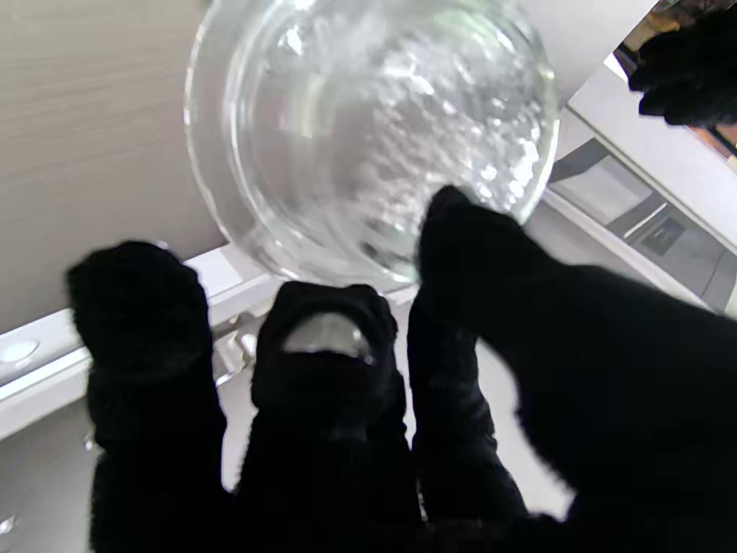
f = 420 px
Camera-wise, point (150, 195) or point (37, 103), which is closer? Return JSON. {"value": "point (37, 103)"}
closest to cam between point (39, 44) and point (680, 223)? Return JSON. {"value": "point (39, 44)"}
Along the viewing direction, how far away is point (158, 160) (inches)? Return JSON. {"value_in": 12}
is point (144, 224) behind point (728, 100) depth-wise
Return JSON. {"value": true}
